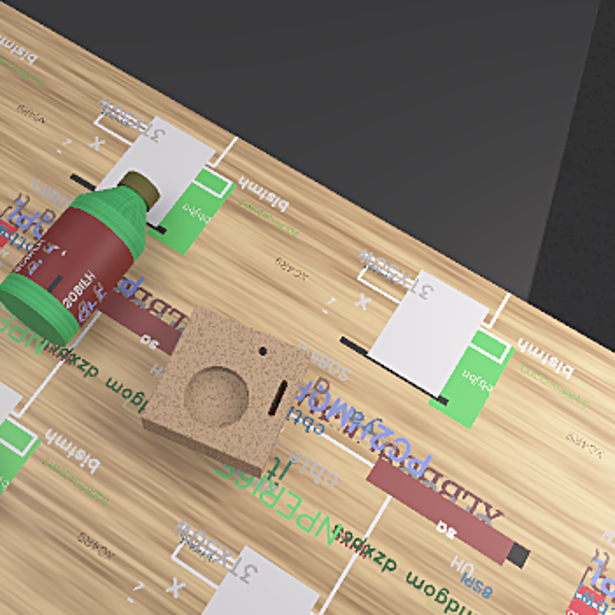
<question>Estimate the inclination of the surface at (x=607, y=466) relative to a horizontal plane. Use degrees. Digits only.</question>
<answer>0</answer>
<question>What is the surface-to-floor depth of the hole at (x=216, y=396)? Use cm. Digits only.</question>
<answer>1</answer>
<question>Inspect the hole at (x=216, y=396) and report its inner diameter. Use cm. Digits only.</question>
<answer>4</answer>
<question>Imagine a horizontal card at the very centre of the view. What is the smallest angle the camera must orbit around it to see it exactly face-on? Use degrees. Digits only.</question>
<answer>24</answer>
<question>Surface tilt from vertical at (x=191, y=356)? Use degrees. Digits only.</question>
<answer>90</answer>
